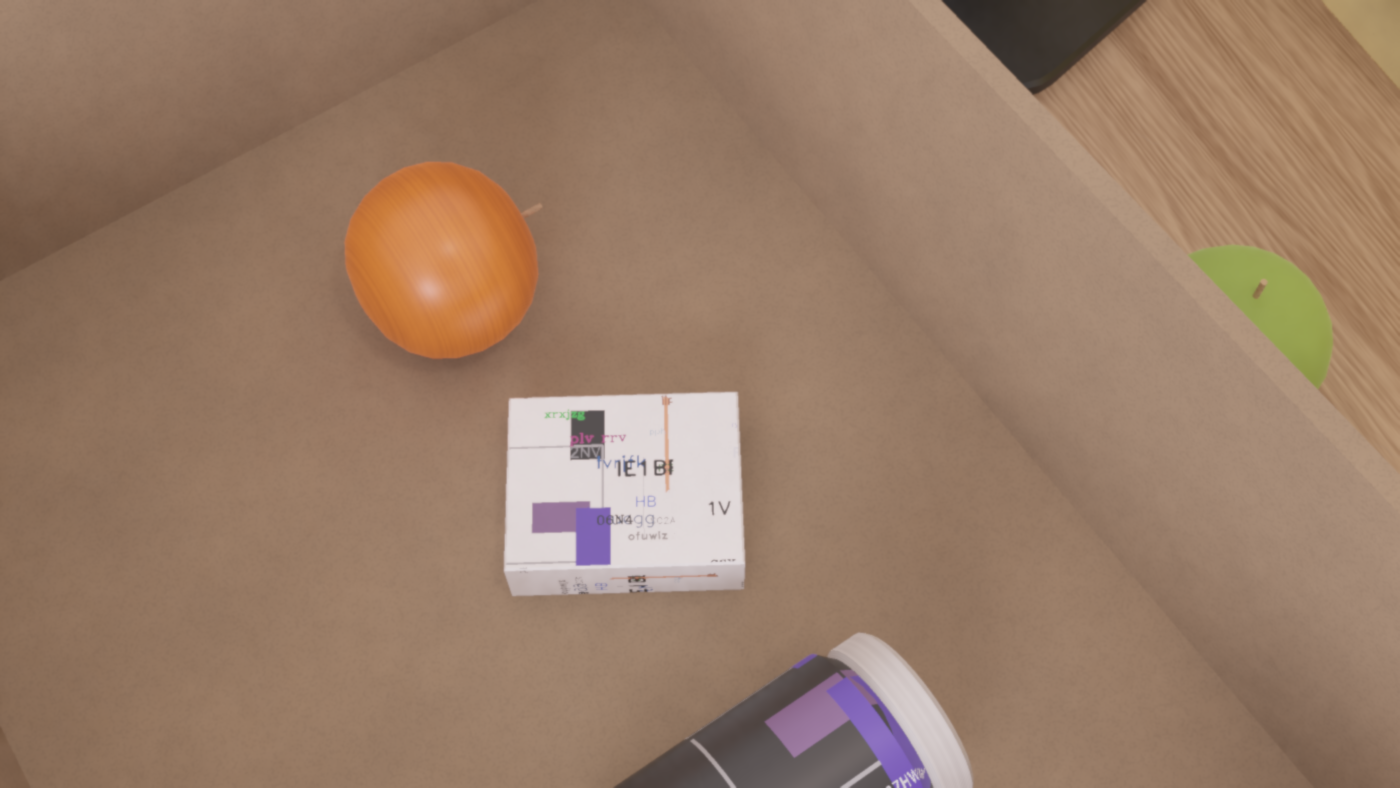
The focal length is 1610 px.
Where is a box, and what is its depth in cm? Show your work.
Pixel: (624, 494)
Endpoints: (506, 497), (741, 490)
Size in the image = sqrt((741 - 506)^2 + (497 - 490)^2) = 235 px
True size: about 8.8 cm
Depth = focal length * true size / size in the image = 1610 * 8.8 / 235 = 60.3 cm
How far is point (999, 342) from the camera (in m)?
0.610
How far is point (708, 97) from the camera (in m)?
0.722
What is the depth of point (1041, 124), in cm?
50.9
